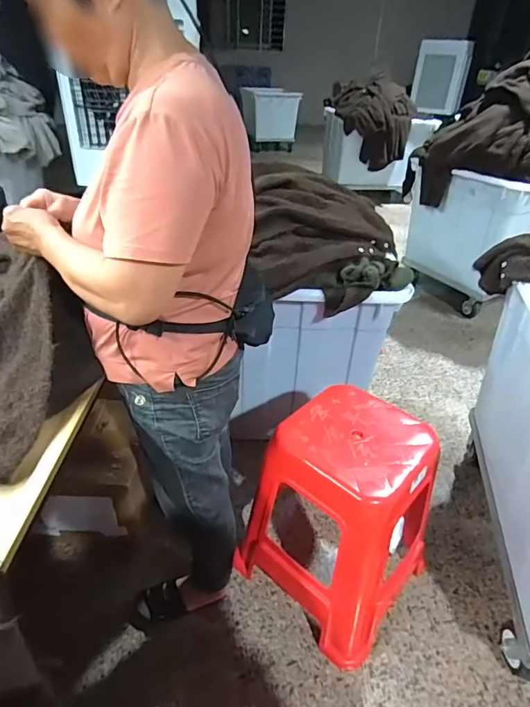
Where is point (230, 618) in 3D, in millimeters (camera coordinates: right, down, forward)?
(-88, 682, 1130)

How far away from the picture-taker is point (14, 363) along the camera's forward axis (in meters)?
0.70

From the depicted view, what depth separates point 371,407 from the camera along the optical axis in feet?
3.62

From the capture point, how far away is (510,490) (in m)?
1.11

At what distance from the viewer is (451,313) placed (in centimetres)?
241.7

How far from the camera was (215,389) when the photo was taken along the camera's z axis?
78.8 centimetres

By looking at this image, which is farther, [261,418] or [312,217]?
[261,418]

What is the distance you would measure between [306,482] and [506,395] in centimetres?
62.1

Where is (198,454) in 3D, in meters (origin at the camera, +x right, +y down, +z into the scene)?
(-0.128, 0.193, 0.841)

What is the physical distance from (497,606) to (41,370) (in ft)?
4.19

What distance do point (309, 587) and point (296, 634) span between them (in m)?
0.17

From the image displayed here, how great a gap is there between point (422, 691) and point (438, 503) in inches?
22.18

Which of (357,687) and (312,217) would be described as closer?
(357,687)

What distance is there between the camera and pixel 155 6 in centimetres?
56.7

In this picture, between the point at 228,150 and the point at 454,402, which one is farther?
the point at 454,402

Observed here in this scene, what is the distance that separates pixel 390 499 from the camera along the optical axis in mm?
907

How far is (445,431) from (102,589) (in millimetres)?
1314

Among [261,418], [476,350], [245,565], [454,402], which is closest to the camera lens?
[245,565]

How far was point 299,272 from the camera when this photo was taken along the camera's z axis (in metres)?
1.21

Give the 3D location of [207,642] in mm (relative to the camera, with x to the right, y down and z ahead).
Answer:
(-140, 709, 1076)

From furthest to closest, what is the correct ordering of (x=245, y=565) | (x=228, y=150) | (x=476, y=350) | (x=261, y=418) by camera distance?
(x=476, y=350), (x=261, y=418), (x=245, y=565), (x=228, y=150)

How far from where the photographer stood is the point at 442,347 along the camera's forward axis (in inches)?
93.26

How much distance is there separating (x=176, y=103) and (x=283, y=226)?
2.436 ft
